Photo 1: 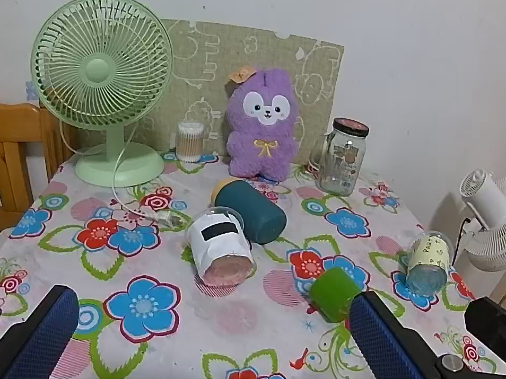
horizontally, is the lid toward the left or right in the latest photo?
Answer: right
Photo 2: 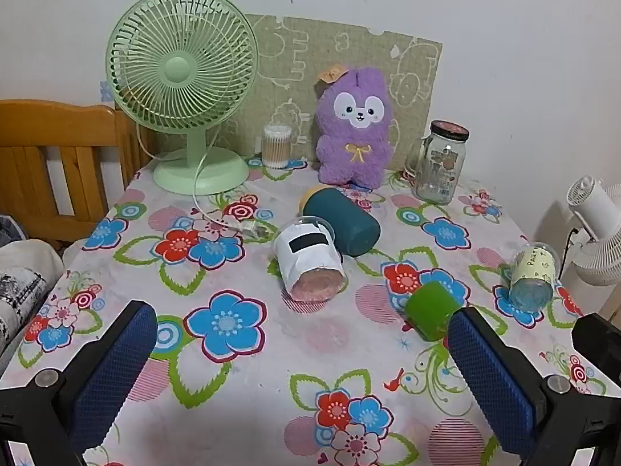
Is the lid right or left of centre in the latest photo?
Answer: right
